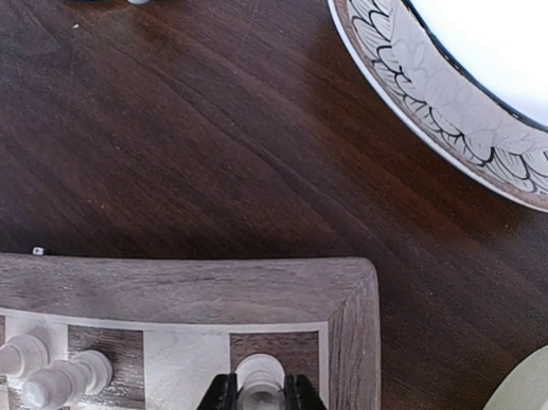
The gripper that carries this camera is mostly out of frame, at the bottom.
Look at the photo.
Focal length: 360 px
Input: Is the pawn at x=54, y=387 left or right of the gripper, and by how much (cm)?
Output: Left by 5.5 cm.
